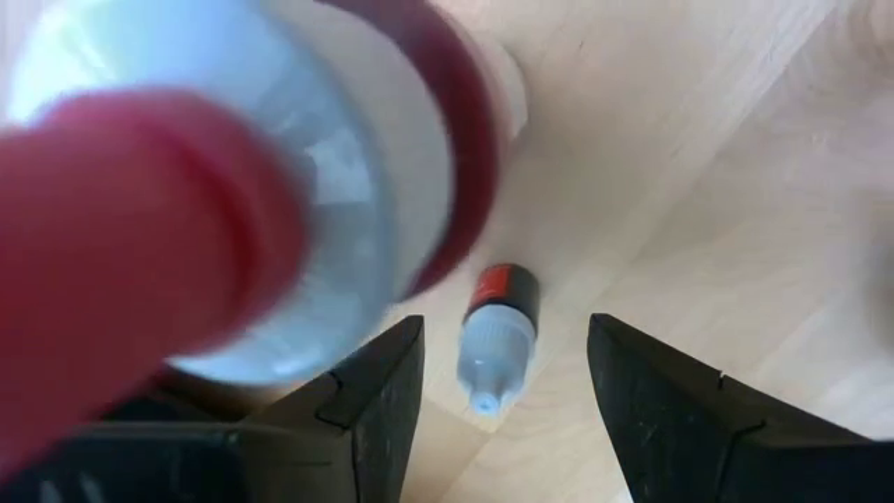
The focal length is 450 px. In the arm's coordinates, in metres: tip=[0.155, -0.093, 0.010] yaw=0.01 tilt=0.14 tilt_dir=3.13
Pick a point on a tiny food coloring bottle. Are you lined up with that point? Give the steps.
Tiny food coloring bottle: at (502, 315)
Where the gripper would land: (492, 334)
Error right in the picture: about 0.002 m
Error up in the picture: about 0.007 m
Picture right, in the arm's axes = (cos(yaw), sin(yaw)) = (cos(0.01), sin(0.01)) = (1.000, 0.010)
Picture up, in the arm's axes = (-sin(yaw), cos(yaw)) = (-0.010, 1.000)
Move = error right * picture right + error up * picture up = 0.002 * (1.000, 0.010) + 0.007 * (-0.010, 1.000) = (0.002, 0.007) m
Goal = tip + move = (0.155, -0.093) + (0.002, 0.007) = (0.157, -0.086) m
Length of the move = sqrt(0.002^2 + 0.007^2) = 0.007 m
Lined up (within 0.02 m)? 0.007 < 0.02, so yes
